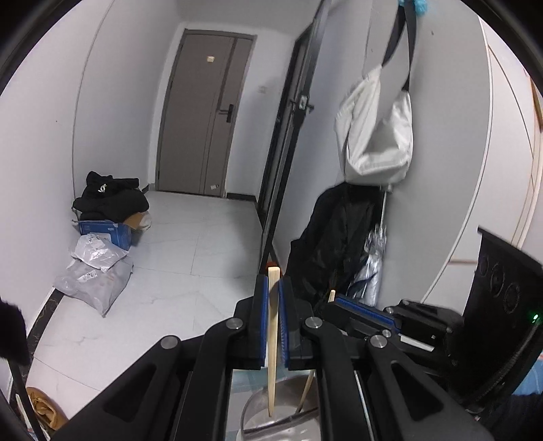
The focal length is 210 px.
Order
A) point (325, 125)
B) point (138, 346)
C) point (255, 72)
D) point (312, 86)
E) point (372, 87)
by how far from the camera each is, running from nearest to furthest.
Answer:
point (372, 87)
point (138, 346)
point (325, 125)
point (312, 86)
point (255, 72)

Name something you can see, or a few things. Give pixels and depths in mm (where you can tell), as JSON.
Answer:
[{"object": "black coat", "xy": [333, 244], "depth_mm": 468}, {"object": "white bag", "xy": [377, 136], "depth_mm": 414}, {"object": "blue box", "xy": [102, 231], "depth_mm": 890}, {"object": "round steel container", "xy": [261, 412]}, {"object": "upright wooden chopstick", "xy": [272, 343], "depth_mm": 112}, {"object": "brown door", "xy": [204, 112], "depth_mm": 1939}]

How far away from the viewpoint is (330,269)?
1.603 ft

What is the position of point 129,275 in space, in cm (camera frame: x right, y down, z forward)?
(-78.0, 24.1, 94.5)

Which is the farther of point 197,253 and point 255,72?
point 255,72

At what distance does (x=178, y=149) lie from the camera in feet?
6.81

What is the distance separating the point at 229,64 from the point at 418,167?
2.28 metres

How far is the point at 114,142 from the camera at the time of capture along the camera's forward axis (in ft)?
3.72

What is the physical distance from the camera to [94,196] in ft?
2.68

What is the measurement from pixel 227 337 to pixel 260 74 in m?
2.50

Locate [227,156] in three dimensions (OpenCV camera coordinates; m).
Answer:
(-0.496, -0.854, 2.229)

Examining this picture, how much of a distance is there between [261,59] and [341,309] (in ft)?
8.33

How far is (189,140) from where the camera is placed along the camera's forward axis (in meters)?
2.06

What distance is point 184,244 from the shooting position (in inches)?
55.09

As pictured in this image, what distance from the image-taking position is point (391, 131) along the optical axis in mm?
373

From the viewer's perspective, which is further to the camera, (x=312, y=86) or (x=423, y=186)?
(x=312, y=86)

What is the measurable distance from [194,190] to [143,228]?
1.06 metres

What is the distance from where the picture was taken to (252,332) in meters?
0.07
